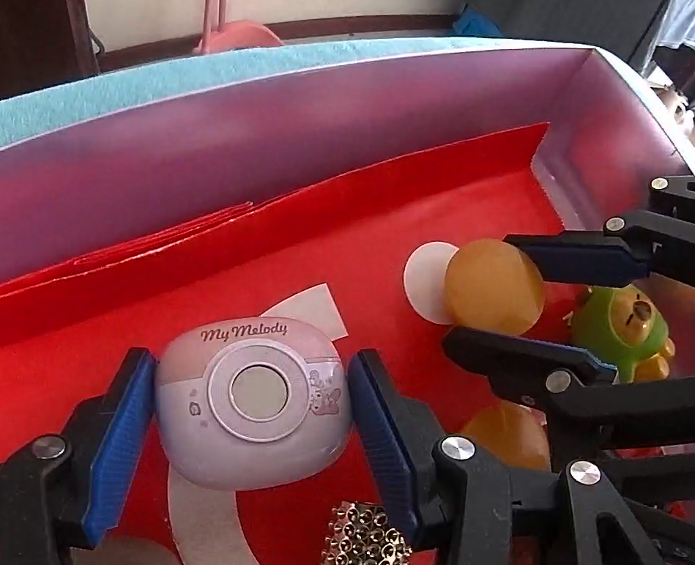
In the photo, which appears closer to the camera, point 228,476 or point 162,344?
point 228,476

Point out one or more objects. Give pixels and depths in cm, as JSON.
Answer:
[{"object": "lilac-walled box", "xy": [181, 143], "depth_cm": 9.8}]

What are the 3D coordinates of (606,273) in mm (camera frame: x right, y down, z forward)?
(90, -1, 138)

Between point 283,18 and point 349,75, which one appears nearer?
point 349,75

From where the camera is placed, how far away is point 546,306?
177mm

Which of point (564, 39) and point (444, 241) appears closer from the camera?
point (444, 241)

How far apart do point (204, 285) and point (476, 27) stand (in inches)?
57.94

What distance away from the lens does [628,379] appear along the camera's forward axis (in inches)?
5.73

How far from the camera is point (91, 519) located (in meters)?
0.058

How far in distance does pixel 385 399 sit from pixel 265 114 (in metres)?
0.073

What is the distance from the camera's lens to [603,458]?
91 millimetres

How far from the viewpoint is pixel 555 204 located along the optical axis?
0.199 m

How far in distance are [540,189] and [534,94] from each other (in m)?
0.046

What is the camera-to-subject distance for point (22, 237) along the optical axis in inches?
3.68

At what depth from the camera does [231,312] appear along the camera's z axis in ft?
0.457

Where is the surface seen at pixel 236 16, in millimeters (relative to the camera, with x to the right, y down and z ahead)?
(-278, -731, 1061)

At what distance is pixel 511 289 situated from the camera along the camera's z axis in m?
0.149

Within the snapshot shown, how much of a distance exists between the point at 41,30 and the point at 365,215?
779 mm
